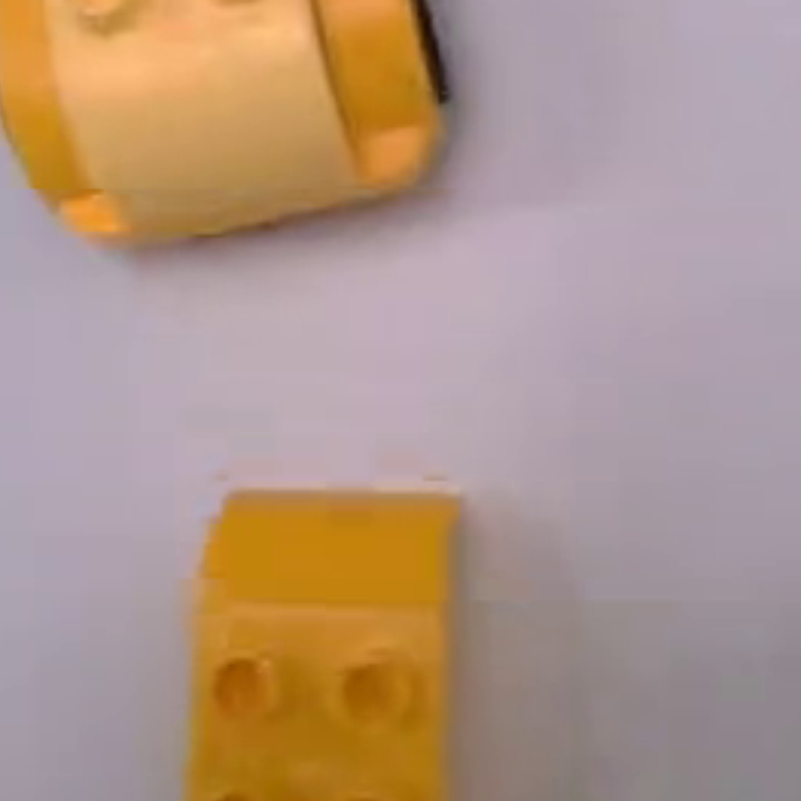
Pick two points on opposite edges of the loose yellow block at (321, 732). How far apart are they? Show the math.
Real size: about 3.2 cm
Edge pixels: (188, 728), (450, 736)
Size in the image = sqrt((450 - 188)^2 + (736 - 728)^2) = 262 px
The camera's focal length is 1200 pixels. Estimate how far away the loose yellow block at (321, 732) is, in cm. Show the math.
Depth = focal length * real size / size in the image = 1200 * 3.2 / 262 = 14.7 cm
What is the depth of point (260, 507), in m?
0.165
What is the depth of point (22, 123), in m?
0.149
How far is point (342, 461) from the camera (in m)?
0.173
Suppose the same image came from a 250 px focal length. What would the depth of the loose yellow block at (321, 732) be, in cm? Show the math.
Depth = focal length * real size / size in the image = 250 * 3.2 / 262 = 3.1 cm
